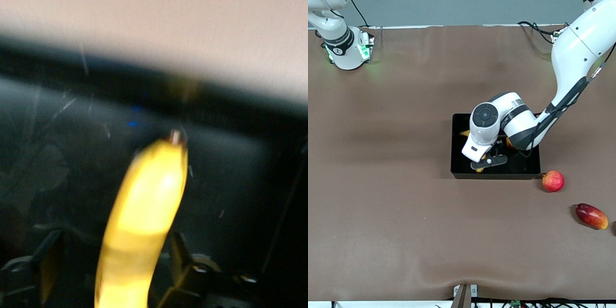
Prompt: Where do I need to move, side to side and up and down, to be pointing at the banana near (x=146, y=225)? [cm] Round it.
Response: Shift 2 cm to the right and 3 cm up.

